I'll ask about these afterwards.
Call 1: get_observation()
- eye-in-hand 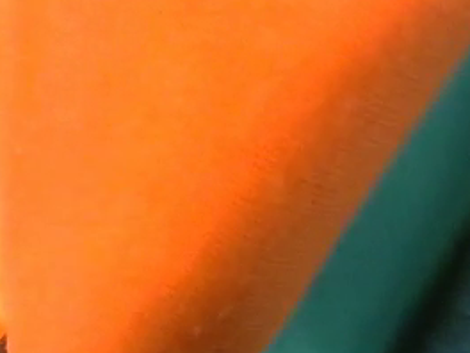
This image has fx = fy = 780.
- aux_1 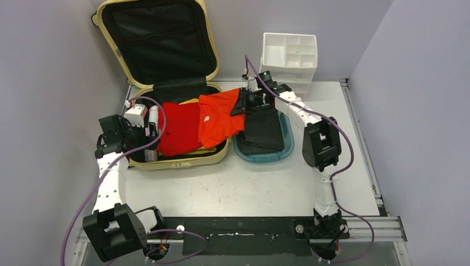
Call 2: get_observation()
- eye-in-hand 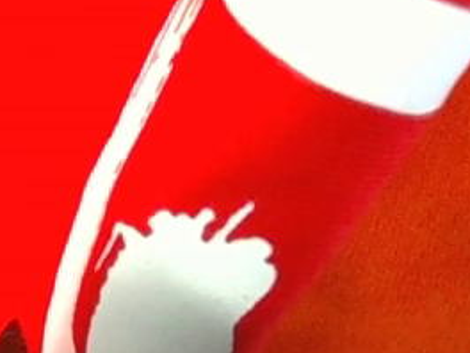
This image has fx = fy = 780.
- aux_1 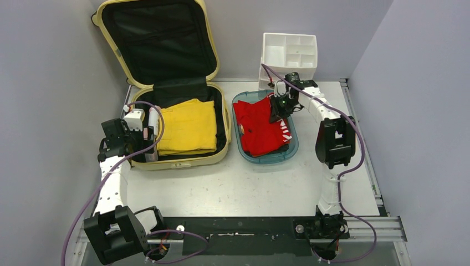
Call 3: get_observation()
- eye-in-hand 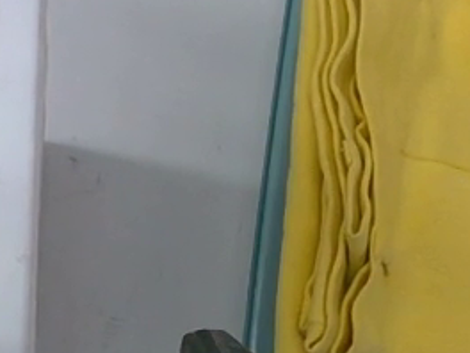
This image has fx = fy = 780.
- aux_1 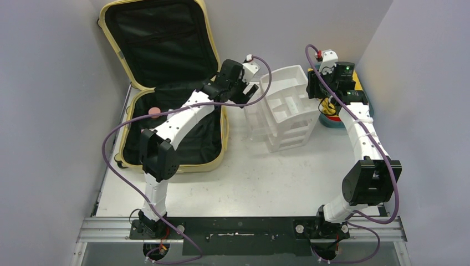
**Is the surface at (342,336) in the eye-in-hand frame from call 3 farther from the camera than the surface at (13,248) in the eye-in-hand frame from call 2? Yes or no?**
Yes.

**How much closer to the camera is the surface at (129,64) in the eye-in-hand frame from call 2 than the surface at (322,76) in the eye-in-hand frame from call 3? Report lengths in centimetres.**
19.9

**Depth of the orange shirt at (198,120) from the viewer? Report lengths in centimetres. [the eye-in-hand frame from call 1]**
10.1

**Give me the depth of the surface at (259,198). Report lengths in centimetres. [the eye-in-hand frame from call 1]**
9.8

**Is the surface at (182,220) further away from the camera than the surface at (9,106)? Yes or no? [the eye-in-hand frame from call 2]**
No.

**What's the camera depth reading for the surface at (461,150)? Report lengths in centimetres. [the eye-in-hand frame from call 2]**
11.8

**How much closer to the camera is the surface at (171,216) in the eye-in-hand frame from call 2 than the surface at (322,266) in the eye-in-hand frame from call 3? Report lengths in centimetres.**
23.3

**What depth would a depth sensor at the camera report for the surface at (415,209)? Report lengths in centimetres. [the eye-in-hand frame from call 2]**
12.0

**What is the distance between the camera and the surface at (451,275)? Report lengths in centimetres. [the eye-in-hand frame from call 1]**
20.0

